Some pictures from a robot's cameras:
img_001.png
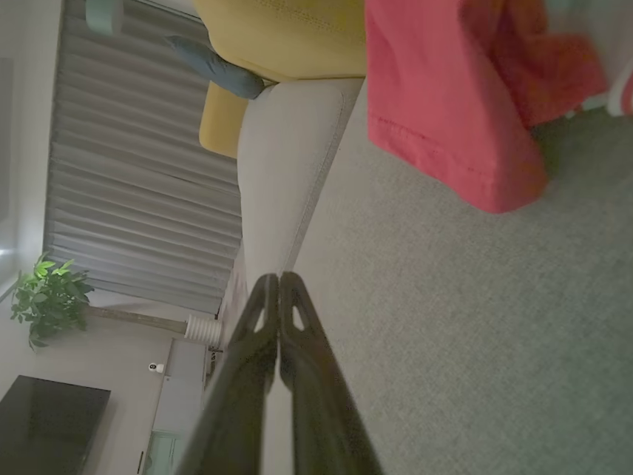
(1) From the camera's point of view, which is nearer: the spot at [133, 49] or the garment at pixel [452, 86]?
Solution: The garment at pixel [452, 86].
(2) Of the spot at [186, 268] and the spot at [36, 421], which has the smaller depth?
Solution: The spot at [36, 421].
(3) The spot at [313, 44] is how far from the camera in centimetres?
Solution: 57 cm.
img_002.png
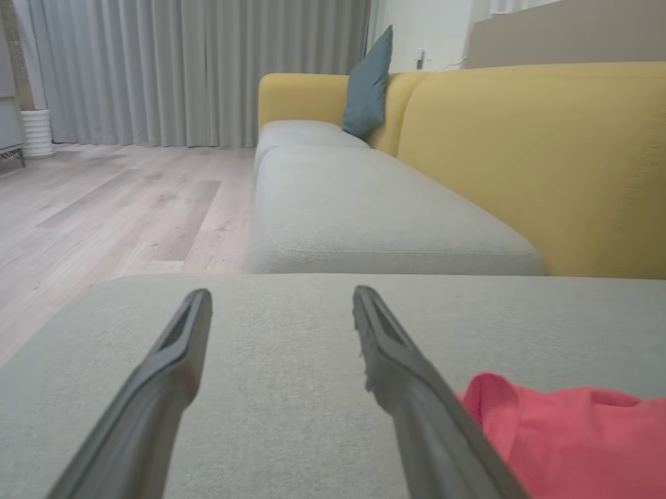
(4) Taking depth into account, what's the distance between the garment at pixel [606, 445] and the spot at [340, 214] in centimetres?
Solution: 59 cm.
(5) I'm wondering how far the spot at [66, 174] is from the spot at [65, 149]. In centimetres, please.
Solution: 106 cm.
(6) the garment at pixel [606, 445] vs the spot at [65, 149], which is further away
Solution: The spot at [65, 149].
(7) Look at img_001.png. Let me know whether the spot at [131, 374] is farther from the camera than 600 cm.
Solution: No.
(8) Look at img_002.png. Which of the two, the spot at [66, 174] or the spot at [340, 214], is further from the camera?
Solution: The spot at [66, 174].
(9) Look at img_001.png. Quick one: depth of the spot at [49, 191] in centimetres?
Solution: 353 cm.
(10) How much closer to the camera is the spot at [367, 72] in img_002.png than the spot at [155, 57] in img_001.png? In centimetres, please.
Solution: 141 cm.
